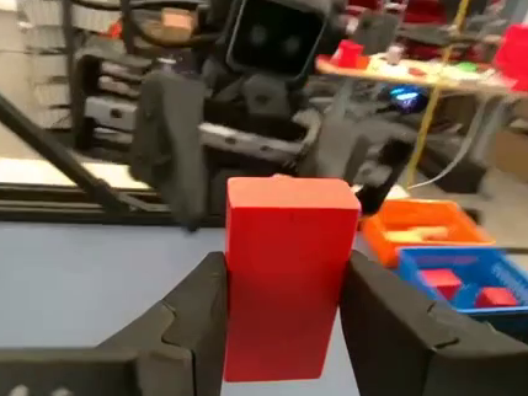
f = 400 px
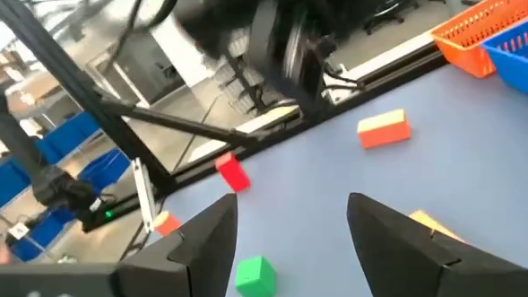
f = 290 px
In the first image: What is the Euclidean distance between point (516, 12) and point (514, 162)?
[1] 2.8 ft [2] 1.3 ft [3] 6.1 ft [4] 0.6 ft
3
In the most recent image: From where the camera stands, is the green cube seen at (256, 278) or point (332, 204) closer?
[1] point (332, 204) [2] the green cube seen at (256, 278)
2
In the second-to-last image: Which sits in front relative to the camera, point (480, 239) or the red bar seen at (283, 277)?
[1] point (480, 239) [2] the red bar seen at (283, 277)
2
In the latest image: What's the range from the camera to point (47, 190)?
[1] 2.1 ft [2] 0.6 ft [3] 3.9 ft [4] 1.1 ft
1
